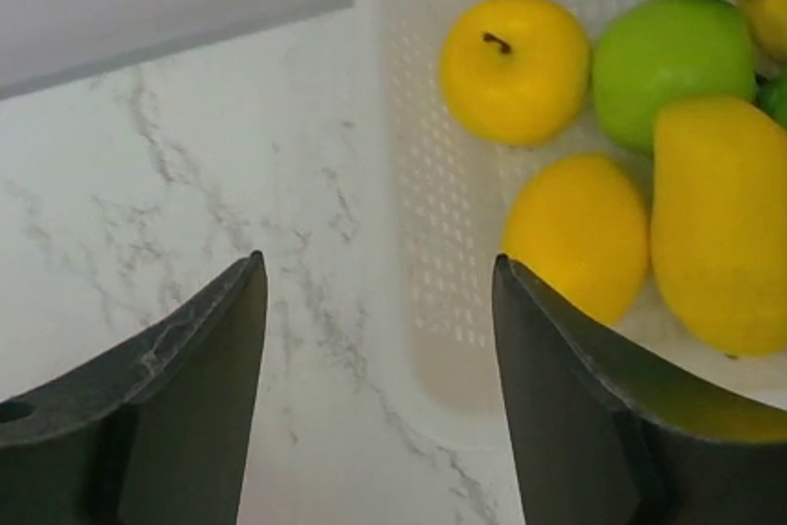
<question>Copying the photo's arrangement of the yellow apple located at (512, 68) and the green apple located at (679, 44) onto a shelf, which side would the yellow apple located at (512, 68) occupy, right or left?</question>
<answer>left</answer>
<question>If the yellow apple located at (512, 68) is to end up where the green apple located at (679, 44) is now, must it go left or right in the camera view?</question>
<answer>right</answer>
